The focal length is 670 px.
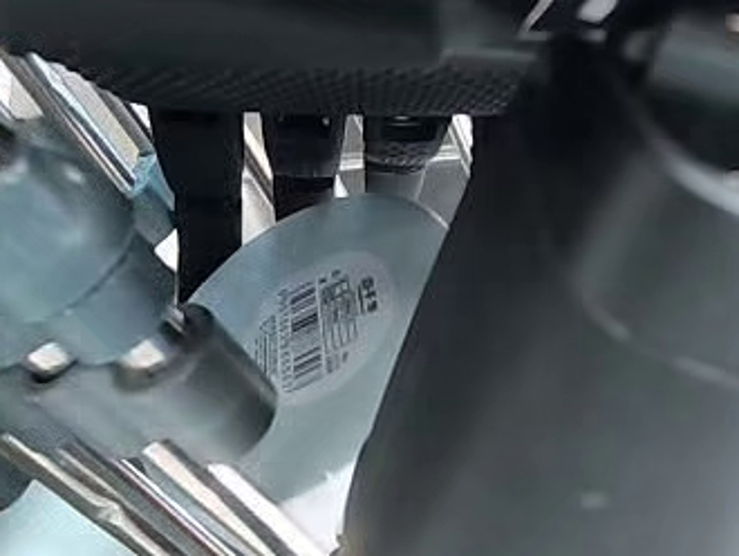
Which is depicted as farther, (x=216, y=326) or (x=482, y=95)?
(x=216, y=326)

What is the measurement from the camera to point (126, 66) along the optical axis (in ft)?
0.20

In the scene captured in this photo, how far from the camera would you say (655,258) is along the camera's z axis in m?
0.05

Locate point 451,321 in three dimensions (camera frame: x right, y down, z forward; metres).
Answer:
(0.007, 0.004, 0.061)

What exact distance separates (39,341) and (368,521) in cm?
4.2

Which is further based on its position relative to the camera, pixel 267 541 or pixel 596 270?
pixel 267 541

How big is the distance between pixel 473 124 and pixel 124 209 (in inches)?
1.49

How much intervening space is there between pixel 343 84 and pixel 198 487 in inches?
2.71

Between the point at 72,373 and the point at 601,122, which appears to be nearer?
the point at 601,122

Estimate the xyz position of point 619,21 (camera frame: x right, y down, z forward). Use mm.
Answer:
(17, -18, 48)

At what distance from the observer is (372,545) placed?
0.07 m

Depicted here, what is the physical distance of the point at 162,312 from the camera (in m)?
0.07

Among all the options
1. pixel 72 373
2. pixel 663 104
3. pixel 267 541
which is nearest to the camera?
pixel 663 104

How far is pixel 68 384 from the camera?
3.07 inches

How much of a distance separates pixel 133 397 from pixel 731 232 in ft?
0.21

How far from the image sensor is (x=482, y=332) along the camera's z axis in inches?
2.24

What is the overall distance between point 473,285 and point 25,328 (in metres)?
0.05

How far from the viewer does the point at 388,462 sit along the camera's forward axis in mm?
69

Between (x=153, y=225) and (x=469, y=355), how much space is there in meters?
0.04

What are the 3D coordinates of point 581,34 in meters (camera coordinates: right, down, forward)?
(0.015, -0.018, 0.050)

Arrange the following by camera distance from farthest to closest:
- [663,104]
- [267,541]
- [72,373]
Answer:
[267,541] → [72,373] → [663,104]

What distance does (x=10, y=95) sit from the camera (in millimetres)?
187

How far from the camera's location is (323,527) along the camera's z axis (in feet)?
0.36
